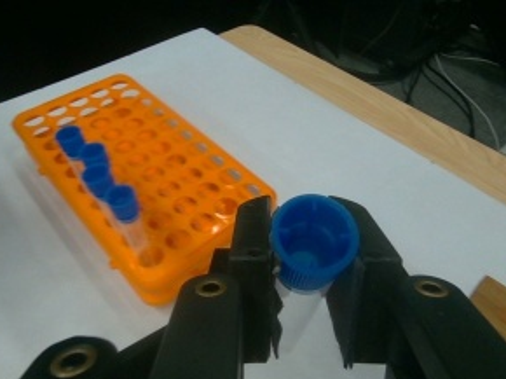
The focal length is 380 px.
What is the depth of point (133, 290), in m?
0.295
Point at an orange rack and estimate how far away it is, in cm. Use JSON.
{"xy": [192, 184], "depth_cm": 30.3}
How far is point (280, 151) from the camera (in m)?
0.402
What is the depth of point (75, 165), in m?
0.251
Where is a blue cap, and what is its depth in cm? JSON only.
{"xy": [314, 226], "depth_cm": 8.4}
